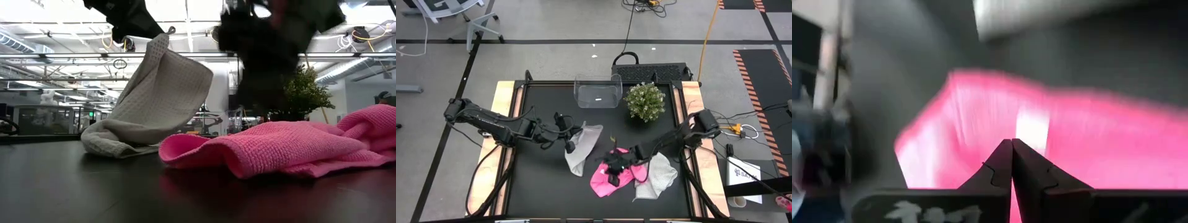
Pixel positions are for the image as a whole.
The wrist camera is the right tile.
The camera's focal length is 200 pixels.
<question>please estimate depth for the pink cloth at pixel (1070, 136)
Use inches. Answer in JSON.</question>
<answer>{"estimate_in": 5}</answer>
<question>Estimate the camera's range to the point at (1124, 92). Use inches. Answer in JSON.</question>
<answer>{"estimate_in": 5}</answer>
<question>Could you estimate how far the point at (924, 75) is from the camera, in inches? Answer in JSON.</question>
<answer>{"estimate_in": 8}</answer>
